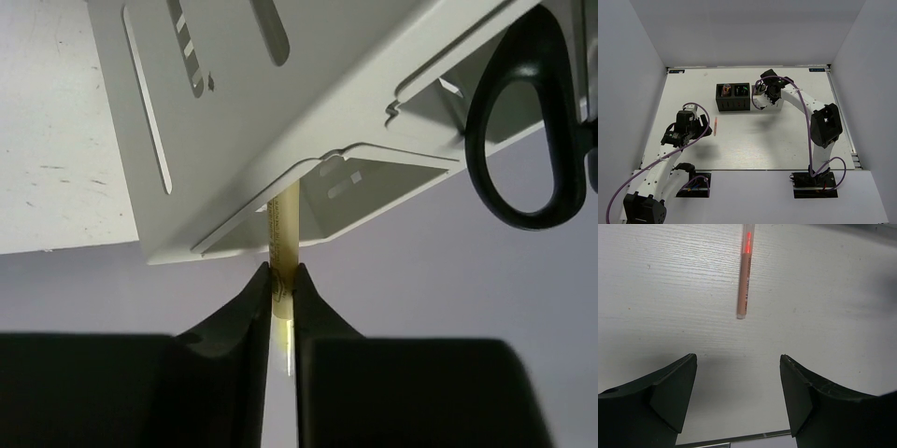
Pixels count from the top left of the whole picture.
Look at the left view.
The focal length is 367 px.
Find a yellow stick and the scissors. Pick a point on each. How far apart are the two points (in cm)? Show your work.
Yellow stick: pixel (283, 233), depth ≈ 12.6 cm
Scissors: pixel (478, 148), depth ≈ 10.6 cm
Gap in the image plane ≈ 6.3 cm
Depth gap = 12.6 - 10.6 = 2.0 cm
Straight-line distance = √(gap in the image plane² + depth gap²) = √(6.3² + 2.0²) = 6.6 cm
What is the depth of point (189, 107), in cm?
10.8
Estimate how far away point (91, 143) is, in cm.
26.4
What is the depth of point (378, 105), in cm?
7.8
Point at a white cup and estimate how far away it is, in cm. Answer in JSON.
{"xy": [214, 113], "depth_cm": 10.0}
